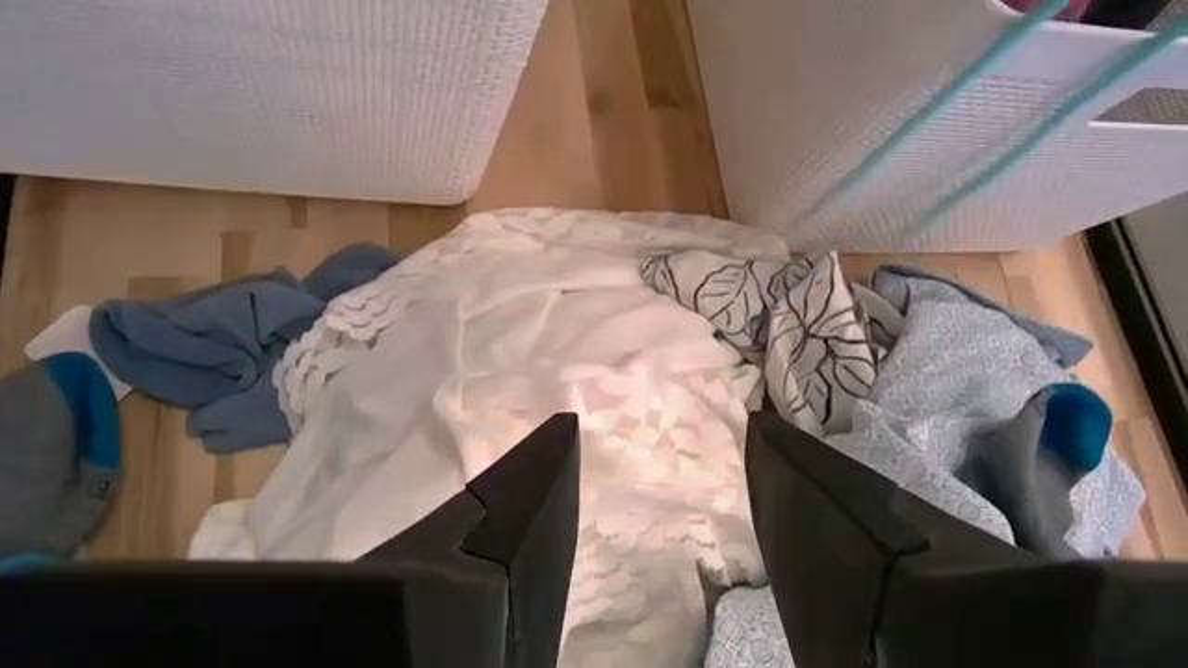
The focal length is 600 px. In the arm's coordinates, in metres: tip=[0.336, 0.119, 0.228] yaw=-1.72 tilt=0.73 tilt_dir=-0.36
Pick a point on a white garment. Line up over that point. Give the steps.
White garment: pixel (513, 327)
Where the gripper would land: (537, 517)
Offset right in the picture ≈ -0.019 m
Offset up in the picture ≈ 0.089 m
Picture right, in the arm's axes = (cos(yaw), sin(yaw)) = (cos(-1.72), sin(-1.72)) = (-0.149, -0.989)
Picture up, in the arm's axes = (-sin(yaw), cos(yaw)) = (0.989, -0.149)
Move = offset right × picture right + offset up × picture up = -0.019 × (-0.149, -0.989) + 0.089 × (0.989, -0.149) = (0.091, 0.006) m
Goal = tip + move = (0.336, 0.119) + (0.091, 0.006) = (0.427, 0.125) m
Distance to move = √(0.091² + 0.006²) = 0.091 m
Lined up before moving (within 0.02 m)? 0.091 ≥ 0.02, so no
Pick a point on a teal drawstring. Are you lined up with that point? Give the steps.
Teal drawstring: pixel (880, 154)
Where the gripper would land: (537, 517)
Offset right in the picture ≈ 0.141 m
Offset up in the picture ≈ 0.155 m
Picture right, in the arm's axes = (cos(yaw), sin(yaw)) = (cos(-1.72), sin(-1.72)) = (-0.149, -0.989)
Picture up, in the arm's axes = (-sin(yaw), cos(yaw)) = (0.989, -0.149)
Move = offset right × picture right + offset up × picture up = 0.141 × (-0.149, -0.989) + 0.155 × (0.989, -0.149) = (0.132, -0.163) m
Goal = tip + move = (0.336, 0.119) + (0.132, -0.163) = (0.468, -0.044) m
Distance to move = √(0.132² + (-0.163)²) = 0.210 m
Lined up (within 0.02 m)? 0.210 ≥ 0.02, so no
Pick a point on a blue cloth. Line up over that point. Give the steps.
Blue cloth: pixel (192, 346)
Where the gripper would land: (537, 517)
Offset right in the picture ≈ -0.175 m
Offset up in the picture ≈ 0.075 m
Picture right, in the arm's axes = (cos(yaw), sin(yaw)) = (cos(-1.72), sin(-1.72)) = (-0.149, -0.989)
Picture up, in the arm's axes = (-sin(yaw), cos(yaw)) = (0.989, -0.149)
Move = offset right × picture right + offset up × picture up = -0.175 × (-0.149, -0.989) + 0.075 × (0.989, -0.149) = (0.100, 0.162) m
Goal = tip + move = (0.336, 0.119) + (0.100, 0.162) = (0.436, 0.281) m
Distance to move = √(0.100² + 0.162²) = 0.190 m
Lined up before moving (within 0.02 m)? 0.190 ≥ 0.02, so no
